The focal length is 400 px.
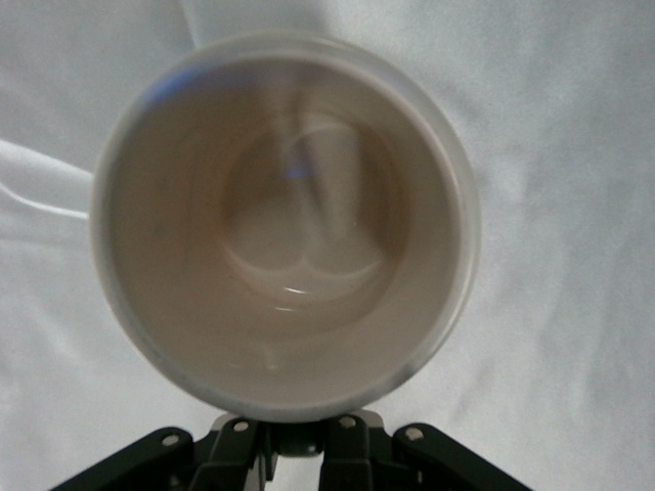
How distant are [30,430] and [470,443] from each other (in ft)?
0.843

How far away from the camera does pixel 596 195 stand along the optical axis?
20.3 cm

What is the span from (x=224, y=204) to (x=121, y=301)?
2.84 inches

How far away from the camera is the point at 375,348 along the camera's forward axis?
12.5 centimetres

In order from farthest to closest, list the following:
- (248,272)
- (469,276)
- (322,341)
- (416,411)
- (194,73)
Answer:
(416,411)
(469,276)
(248,272)
(322,341)
(194,73)

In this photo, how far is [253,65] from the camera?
0.386 ft

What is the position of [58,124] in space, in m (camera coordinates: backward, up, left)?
(-0.199, 0.063, 0.138)

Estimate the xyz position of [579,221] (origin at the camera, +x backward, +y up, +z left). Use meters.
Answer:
(-0.206, 0.013, -0.131)

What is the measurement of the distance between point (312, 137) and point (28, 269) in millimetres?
173

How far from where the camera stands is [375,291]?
17.4cm

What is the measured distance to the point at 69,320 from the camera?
0.218 metres

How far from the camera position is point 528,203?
0.204 m

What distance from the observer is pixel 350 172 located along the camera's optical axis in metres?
0.172

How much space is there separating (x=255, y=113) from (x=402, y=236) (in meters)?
0.080

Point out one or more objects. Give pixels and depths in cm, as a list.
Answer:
- mug (287,220): 17.4 cm

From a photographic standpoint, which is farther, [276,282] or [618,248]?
[618,248]

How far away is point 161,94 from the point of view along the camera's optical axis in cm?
11.3

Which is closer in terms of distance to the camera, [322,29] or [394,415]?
[322,29]
